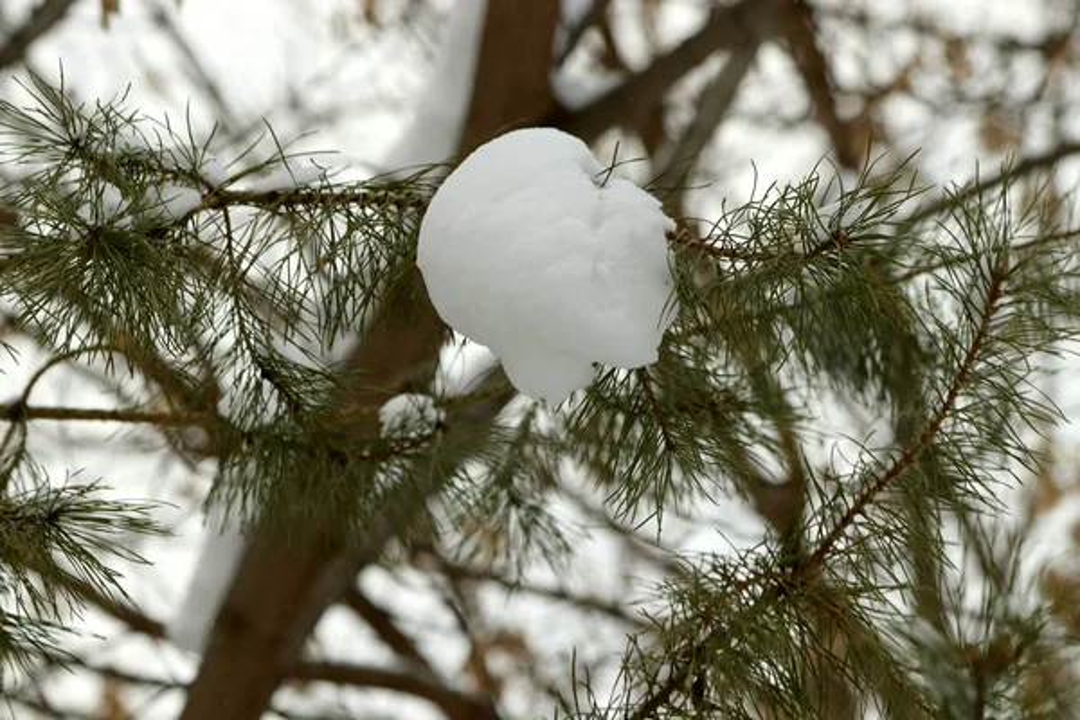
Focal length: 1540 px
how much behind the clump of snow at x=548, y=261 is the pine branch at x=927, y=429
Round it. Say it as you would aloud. thirteen centimetres
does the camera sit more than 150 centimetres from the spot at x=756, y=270 nope
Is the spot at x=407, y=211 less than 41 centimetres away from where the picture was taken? nope
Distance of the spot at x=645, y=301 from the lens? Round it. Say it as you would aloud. eighty-five centimetres
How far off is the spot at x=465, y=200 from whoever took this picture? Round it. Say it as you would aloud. eighty-six centimetres
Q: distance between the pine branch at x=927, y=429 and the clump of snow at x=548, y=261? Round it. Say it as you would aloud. twenty-eight centimetres
